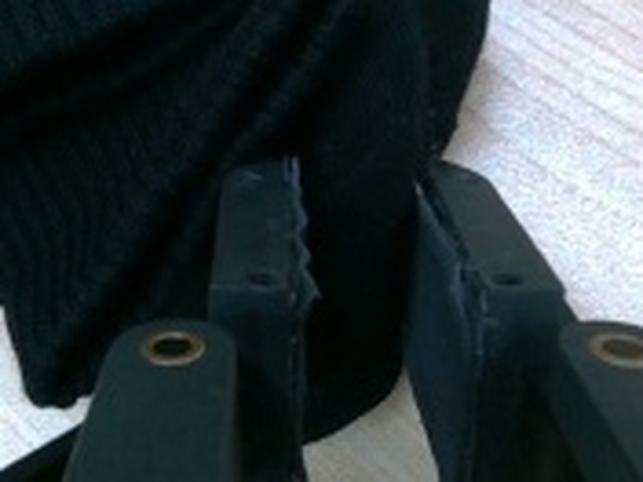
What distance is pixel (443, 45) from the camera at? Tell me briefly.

Roughly 0.102 m from the viewpoint.

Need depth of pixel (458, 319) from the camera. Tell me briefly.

0.075 m from the camera.

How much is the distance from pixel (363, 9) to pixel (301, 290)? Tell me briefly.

~0.039 m

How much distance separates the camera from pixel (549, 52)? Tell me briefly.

Roughly 0.121 m.

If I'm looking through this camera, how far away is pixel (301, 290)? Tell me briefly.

It's roughly 0.074 m from the lens.

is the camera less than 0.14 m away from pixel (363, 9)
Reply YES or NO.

YES

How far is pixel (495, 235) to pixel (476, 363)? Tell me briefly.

That's roughly 0.013 m.

